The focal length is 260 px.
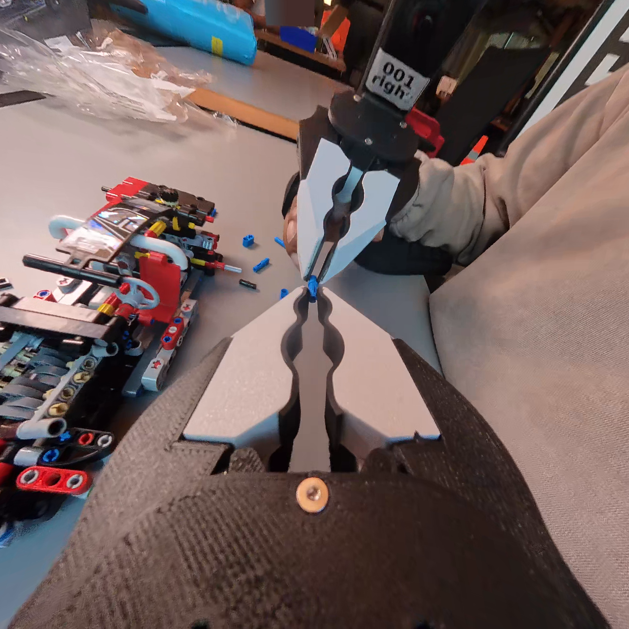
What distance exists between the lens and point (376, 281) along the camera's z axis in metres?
0.316

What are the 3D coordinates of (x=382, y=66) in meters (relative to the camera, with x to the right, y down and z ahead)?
(0.046, -0.168, 0.179)

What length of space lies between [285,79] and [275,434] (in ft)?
3.790

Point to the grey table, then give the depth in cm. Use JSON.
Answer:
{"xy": [238, 163], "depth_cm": 43.0}

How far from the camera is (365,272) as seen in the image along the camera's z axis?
0.323 m

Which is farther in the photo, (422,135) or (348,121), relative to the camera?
(422,135)

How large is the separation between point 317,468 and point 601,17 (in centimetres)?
80.3

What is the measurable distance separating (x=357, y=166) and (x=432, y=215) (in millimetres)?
162

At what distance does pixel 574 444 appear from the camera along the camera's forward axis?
0.158 m

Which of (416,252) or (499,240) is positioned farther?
(416,252)

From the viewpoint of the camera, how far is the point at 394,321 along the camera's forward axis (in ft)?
0.906

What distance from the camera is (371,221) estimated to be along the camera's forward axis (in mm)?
172

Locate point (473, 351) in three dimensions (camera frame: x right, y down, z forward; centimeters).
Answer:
(14.0, 3.3, 23.3)

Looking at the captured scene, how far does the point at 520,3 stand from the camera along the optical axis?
4.392 metres

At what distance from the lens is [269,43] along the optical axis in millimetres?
2115

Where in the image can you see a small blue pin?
(312, 286)

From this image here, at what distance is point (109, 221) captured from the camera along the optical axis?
15.3 cm

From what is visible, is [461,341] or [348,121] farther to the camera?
[461,341]

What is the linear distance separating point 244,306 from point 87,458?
5.63 inches
